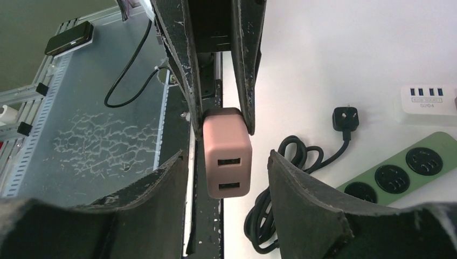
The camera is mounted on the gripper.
<question>Suppose a sheet of paper hides the photo's right half. Would most of the white USB strip seen at column 428, row 103 be hidden?</question>
<answer>yes</answer>
<question>Rotating the picture 90 degrees counterclockwise, which would sit farther right, the green power strip seen at column 410, row 168 or the white USB strip seen at column 428, row 103?</question>
<answer>the green power strip</answer>
